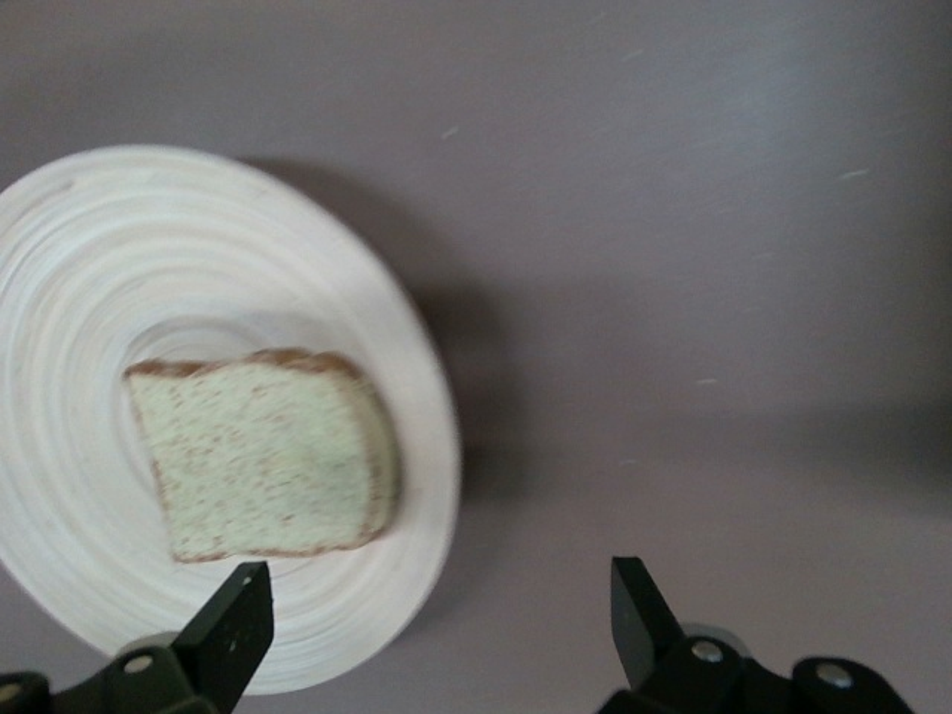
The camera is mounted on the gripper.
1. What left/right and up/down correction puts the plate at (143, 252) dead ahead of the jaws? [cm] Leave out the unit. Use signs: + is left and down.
[+16.2, -9.9]
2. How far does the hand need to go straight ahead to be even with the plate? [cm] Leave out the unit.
14.6
